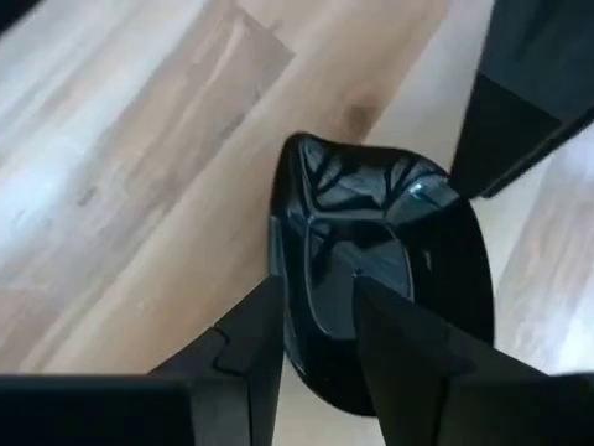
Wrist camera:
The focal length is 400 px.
Point x=218, y=292 is how far from the camera? Reply in plain English.
=> About 13.7 cm.
Judging by depth only, is point x=8, y=247 nearer to the viewer than point x=446, y=107? Yes or no?
=> Yes.
If you stretched a string from point x=63, y=140 straight to point x=472, y=166, how long would it be? Reply in plain English.
=> approx 13.2 cm
How far into the scene is point x=104, y=312, counting from the camera? Reply in plain English.
=> 12.3 cm from the camera.
Need depth of point x=63, y=140 from the camera. Reply in plain English.
=> Somewhere near 12.7 cm.
How far away does point x=130, y=19 sit from the point where this was shot? Reply in plain English.
=> I'd estimate 14.2 cm.
Compute the depth of point x=472, y=166 in camera coordinates. Reply in plain English.
=> Estimated at 12.9 cm.
